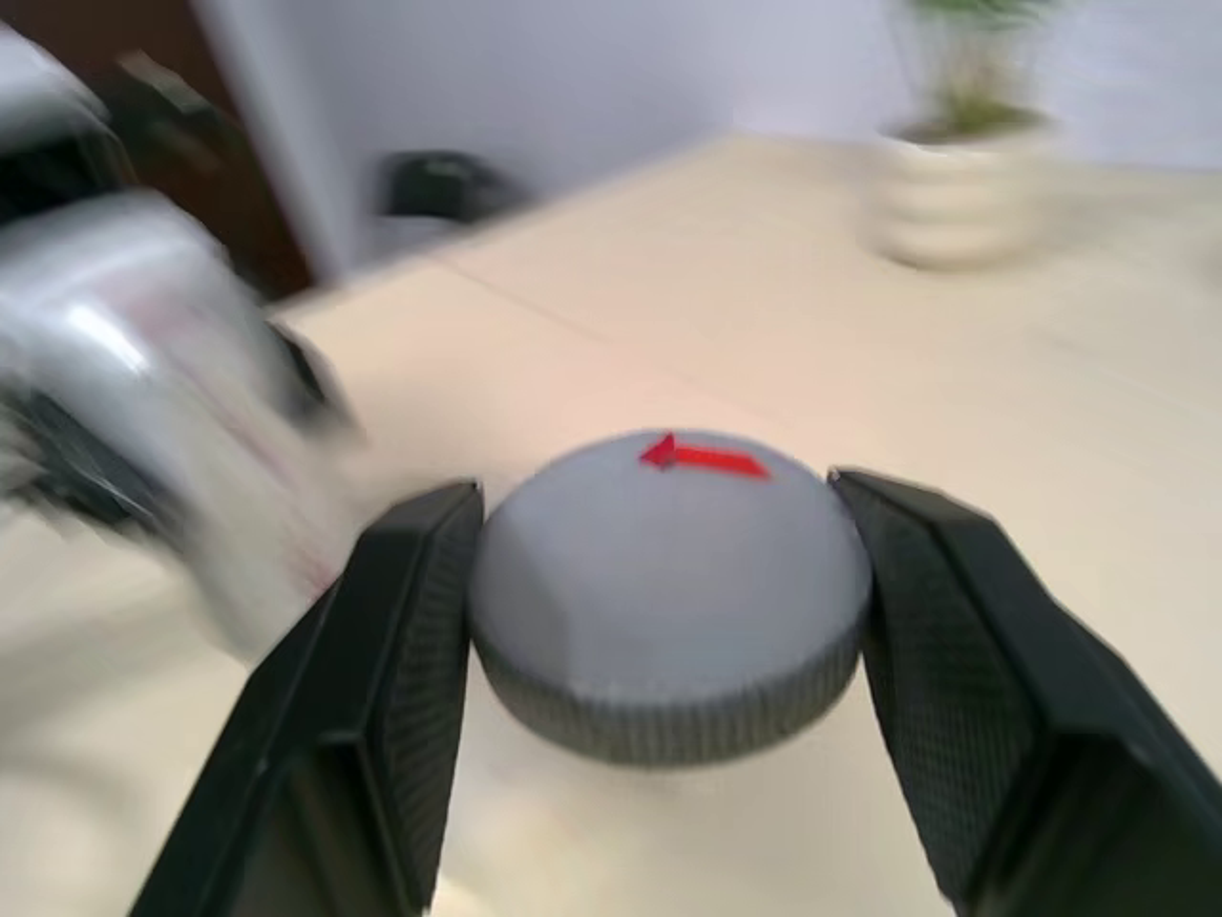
Teleop here, how wide is the grey lid so I can set the jaws? I need it in mm. Digits only.
45
